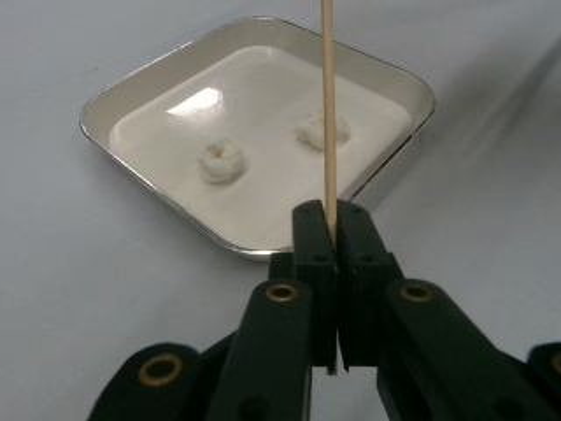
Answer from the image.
Depth estimate for the shallow white tray at x=134, y=79, please. Answer in mm. Tell me briefly.
220 millimeters from the camera.
